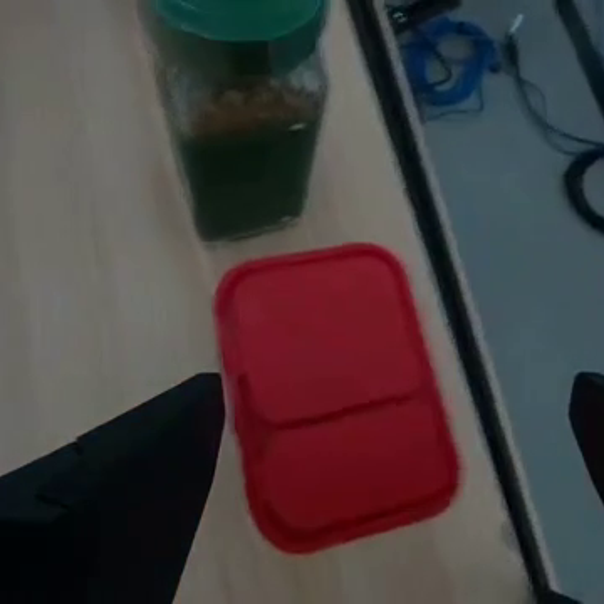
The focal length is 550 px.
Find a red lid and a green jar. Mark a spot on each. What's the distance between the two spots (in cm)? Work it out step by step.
Red lid: pixel (339, 420), depth ≈ 12.3 cm
Green jar: pixel (239, 67), depth ≈ 12.5 cm
Offset across the image ≈ 8.4 cm
Depth offset = 12.5 - 12.3 = 0.2 cm
Straight-line distance = sqrt(offset across the image^2 + depth offset^2) = sqrt(8.4^2 + 0.2^2) = 8.4 cm
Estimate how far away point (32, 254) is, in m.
0.21
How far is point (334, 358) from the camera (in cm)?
12.6
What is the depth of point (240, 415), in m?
0.12
